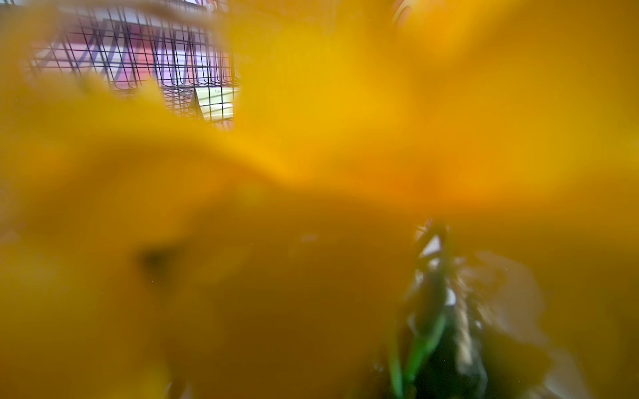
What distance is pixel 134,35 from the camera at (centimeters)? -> 26.7
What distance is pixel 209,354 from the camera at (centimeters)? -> 4.9
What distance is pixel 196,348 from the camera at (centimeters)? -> 4.9
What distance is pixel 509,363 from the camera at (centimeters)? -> 4.6
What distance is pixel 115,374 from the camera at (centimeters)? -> 4.5
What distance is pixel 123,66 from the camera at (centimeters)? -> 26.6
